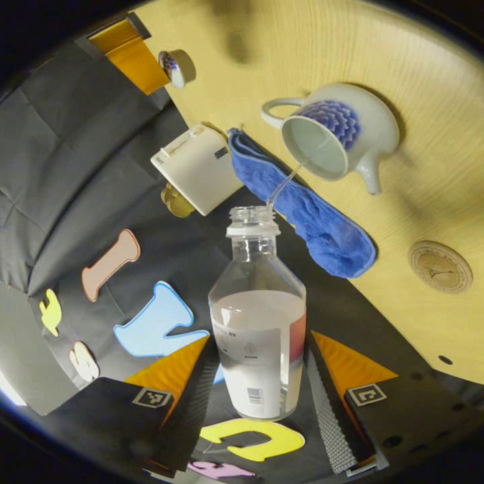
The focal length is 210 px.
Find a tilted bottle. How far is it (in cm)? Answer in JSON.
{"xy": [258, 336], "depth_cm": 9.9}
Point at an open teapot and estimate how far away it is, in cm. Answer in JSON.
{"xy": [337, 134], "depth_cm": 10.4}
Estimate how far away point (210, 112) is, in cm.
36.6
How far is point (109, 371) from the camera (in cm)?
52.3
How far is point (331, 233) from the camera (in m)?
0.374
